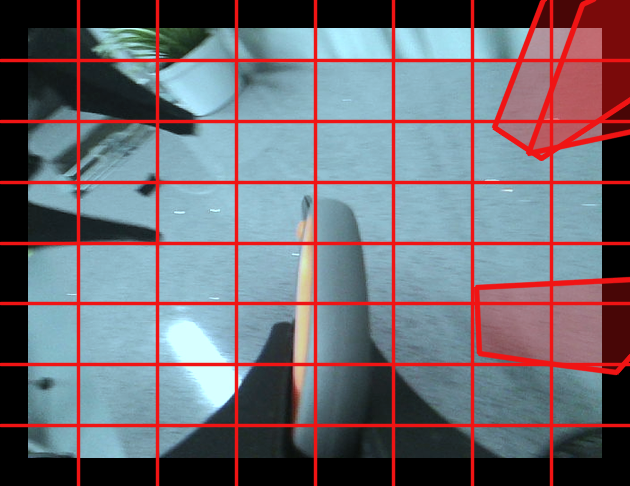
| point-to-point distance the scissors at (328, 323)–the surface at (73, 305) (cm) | 73.1 |
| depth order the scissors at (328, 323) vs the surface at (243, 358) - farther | surface at (243, 358) |
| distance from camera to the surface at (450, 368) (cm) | 33.7 |
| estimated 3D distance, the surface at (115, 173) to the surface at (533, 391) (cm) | 98.7 |
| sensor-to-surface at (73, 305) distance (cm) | 68.5 |
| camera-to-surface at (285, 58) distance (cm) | 95.9 |
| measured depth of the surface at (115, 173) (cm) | 103.0 |
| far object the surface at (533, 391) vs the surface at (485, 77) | surface at (485, 77) |
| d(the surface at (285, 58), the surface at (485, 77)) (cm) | 51.4 |
